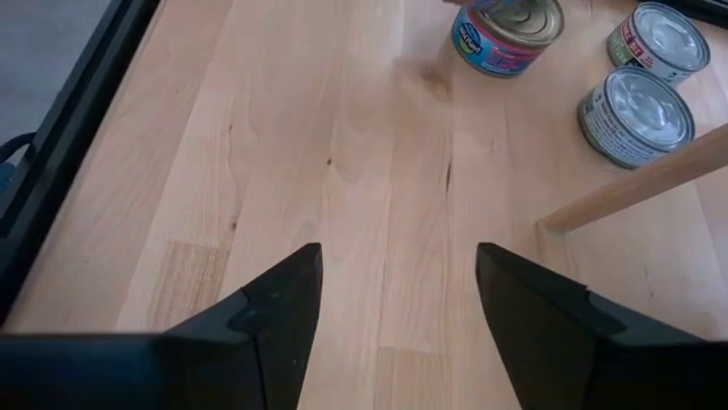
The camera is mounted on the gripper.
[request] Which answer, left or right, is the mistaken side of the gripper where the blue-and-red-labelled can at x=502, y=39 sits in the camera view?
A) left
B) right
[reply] A
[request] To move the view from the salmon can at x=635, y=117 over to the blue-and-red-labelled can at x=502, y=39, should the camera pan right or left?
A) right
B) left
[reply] B
